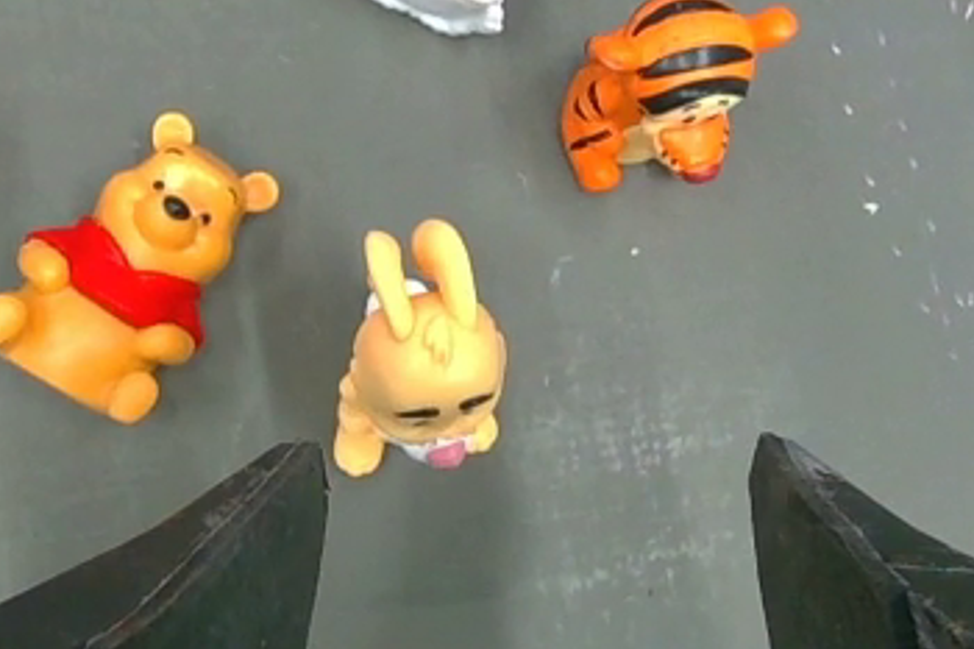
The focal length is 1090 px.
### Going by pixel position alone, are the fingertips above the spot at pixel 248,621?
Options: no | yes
yes

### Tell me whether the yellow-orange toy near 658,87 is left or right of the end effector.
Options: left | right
right

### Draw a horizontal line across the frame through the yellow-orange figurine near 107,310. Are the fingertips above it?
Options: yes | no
no

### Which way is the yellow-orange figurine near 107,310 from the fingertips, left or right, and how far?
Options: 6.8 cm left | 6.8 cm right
6.8 cm left

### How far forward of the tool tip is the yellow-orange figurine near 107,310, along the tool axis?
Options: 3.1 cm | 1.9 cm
3.1 cm

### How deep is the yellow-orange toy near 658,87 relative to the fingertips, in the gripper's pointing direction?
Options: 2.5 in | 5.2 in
2.5 in

